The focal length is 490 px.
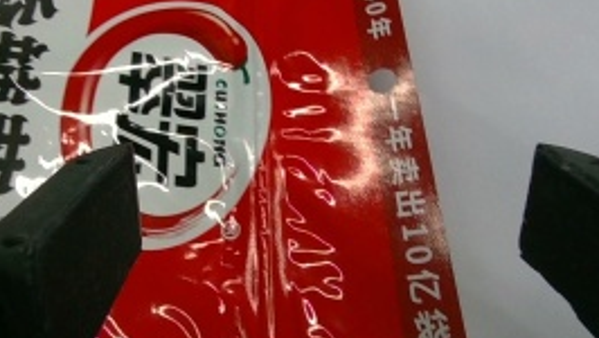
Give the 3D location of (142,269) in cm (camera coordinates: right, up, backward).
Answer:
(-4.0, -2.5, -12.5)

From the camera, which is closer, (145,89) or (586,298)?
(586,298)

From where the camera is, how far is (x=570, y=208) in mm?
85

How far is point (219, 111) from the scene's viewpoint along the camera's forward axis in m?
0.142

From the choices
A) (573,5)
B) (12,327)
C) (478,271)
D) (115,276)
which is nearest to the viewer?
(12,327)

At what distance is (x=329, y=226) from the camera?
0.125 metres

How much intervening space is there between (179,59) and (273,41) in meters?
0.030

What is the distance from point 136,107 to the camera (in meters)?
0.144

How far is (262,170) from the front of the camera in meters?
0.134

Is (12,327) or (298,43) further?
(298,43)

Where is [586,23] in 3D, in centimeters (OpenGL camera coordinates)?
(11.1, 5.6, -18.7)

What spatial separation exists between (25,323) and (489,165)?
5.38 inches

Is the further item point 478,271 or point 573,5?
point 573,5

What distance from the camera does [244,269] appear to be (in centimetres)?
12.4

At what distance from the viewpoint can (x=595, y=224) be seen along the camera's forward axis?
0.262 feet

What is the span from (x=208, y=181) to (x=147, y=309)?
0.117 feet

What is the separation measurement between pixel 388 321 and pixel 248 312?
3.3cm

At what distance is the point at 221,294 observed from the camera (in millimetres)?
122

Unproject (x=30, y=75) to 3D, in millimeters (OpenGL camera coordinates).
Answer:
(-82, 28, -145)

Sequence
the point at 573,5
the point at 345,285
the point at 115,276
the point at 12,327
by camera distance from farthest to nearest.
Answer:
the point at 573,5, the point at 345,285, the point at 115,276, the point at 12,327

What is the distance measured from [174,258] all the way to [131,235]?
0.037 m

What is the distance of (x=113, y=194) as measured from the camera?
8.4cm
